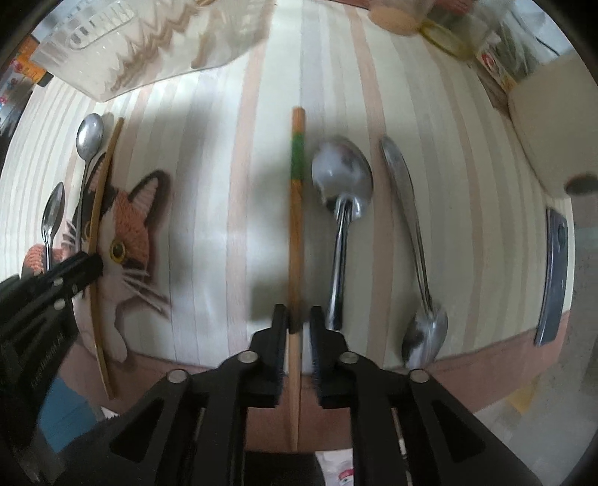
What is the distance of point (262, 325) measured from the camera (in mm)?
111

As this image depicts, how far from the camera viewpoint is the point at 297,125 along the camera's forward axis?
0.112m

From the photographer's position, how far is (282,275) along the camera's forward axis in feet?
0.365

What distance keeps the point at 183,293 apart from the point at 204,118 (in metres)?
0.101

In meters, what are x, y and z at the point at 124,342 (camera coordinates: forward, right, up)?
(0.107, -0.109, -0.055)

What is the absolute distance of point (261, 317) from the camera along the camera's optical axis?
11.1 centimetres

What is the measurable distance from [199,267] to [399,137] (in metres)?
0.135

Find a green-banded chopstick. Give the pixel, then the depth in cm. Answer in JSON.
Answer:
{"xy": [296, 187], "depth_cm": 11.1}

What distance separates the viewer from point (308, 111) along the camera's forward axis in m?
0.113

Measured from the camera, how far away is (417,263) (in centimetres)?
11.3

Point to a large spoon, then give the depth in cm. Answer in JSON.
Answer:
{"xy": [342, 175], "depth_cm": 10.7}

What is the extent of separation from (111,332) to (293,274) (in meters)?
0.126

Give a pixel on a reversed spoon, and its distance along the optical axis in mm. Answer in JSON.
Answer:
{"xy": [410, 224], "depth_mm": 113}

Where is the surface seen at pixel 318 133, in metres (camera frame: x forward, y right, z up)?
(0.113, 0.011, 0.066)

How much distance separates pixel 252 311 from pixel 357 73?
0.532ft

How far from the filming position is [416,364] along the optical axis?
0.110 m

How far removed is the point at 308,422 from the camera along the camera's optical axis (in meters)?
0.113

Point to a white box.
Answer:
[553,123]
